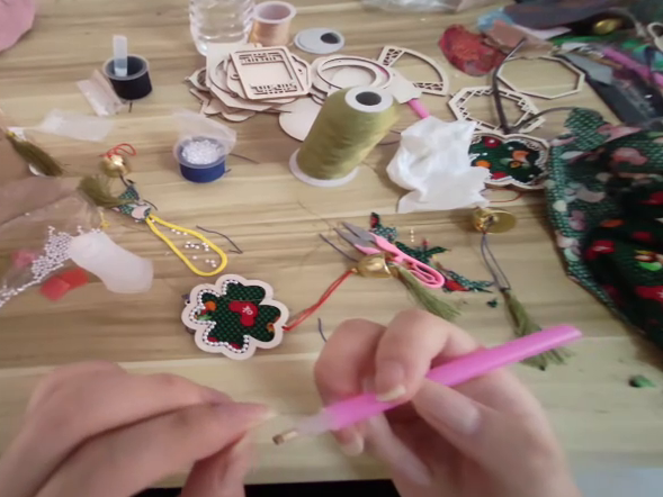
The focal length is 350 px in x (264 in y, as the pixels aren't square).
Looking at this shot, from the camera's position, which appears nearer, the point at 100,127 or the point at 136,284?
the point at 136,284

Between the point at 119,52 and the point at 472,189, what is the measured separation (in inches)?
14.41

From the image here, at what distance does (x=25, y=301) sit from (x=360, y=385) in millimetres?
273

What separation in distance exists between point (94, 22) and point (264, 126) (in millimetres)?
308

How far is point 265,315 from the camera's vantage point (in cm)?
29.0

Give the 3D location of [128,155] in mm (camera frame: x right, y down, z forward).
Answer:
(-192, -121, 296)

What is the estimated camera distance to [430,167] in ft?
1.179

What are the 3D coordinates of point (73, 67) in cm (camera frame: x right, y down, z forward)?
(-28.3, -27.8, 30.3)

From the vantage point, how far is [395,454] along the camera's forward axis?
153 millimetres

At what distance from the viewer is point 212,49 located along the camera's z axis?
317 millimetres

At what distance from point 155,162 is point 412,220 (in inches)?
9.70

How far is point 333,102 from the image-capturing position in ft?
0.827

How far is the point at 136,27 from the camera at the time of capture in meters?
0.347

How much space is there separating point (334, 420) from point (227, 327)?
17.1cm

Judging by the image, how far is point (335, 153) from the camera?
0.299 meters

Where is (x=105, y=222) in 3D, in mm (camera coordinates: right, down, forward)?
(-196, -28, 270)

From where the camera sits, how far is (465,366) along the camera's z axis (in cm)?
15.6

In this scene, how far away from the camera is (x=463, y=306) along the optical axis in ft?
1.132

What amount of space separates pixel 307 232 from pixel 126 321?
0.184 meters

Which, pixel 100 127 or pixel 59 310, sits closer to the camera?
pixel 59 310
